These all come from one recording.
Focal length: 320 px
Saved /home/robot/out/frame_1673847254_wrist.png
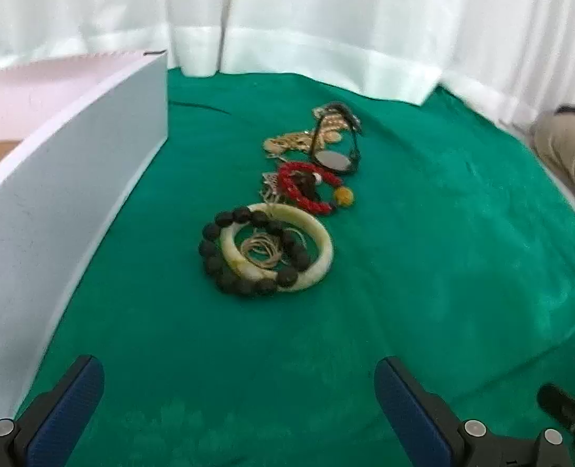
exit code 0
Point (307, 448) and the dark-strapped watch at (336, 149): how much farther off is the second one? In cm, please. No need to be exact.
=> 22
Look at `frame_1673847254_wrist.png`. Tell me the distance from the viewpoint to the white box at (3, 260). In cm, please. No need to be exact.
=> 10
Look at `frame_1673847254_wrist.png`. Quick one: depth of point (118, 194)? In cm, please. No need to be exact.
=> 22
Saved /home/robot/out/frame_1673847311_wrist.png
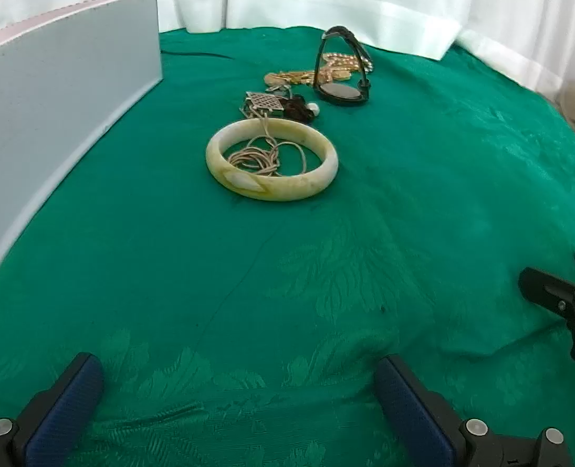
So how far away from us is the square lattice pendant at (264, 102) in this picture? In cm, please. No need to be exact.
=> 23
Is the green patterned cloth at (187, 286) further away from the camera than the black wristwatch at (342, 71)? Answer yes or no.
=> No.
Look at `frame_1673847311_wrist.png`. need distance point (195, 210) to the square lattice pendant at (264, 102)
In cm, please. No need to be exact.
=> 12
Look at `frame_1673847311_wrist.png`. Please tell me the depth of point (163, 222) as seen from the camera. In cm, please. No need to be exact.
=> 15
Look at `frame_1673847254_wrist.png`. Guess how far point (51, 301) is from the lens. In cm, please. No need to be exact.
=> 14
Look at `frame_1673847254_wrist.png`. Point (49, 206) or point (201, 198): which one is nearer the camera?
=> point (49, 206)
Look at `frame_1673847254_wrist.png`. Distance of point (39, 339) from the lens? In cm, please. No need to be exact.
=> 13
